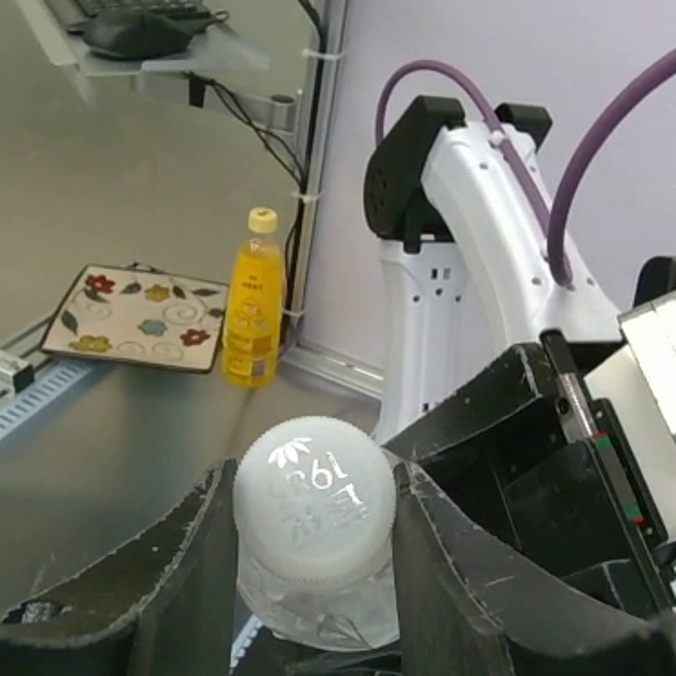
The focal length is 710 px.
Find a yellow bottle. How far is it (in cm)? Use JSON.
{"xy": [253, 298], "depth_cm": 80.8}
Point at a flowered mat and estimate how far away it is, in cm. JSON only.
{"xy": [135, 315], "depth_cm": 94.2}
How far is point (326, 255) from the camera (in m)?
0.886
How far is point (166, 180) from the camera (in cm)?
96.2
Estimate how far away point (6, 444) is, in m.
0.754
